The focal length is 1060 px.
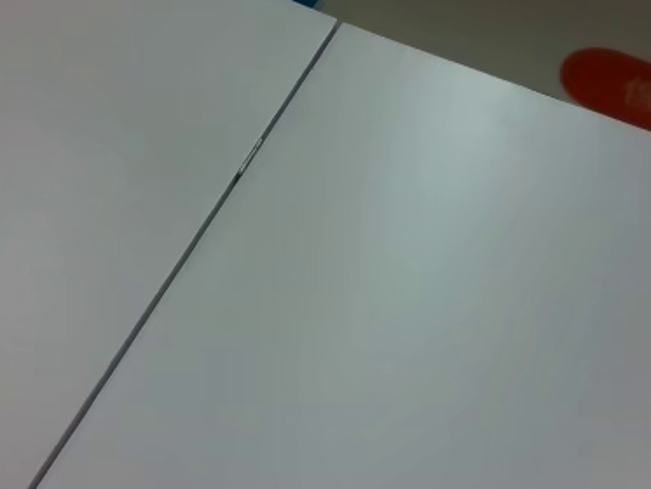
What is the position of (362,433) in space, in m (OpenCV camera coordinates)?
(0.024, 0.126, 0.706)

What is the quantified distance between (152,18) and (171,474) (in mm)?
445

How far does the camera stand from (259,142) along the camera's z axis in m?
0.86

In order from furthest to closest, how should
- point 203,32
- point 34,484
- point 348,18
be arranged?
1. point 348,18
2. point 203,32
3. point 34,484

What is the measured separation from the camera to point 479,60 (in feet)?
6.96

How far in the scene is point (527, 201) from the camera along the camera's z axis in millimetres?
869

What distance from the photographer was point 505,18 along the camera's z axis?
7.277 feet

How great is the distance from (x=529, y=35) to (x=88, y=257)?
5.278 feet

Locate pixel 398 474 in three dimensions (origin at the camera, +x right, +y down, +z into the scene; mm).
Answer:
(47, 149, 691)

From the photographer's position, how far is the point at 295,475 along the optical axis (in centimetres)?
67.7

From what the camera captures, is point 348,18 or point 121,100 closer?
point 121,100

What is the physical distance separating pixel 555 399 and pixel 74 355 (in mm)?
332

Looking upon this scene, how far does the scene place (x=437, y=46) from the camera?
212.8 cm

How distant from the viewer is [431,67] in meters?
0.96

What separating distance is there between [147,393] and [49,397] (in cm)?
6.4

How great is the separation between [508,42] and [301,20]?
4.191 ft

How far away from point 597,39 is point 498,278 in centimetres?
154.0

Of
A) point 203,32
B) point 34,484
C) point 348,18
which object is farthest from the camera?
point 348,18

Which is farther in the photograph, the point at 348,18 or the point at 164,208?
the point at 348,18

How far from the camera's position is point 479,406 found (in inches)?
28.96

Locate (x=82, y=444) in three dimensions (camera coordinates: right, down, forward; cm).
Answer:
(-15.4, 12.7, 66.5)

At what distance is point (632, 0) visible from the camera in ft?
7.64

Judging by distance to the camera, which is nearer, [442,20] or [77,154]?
[77,154]
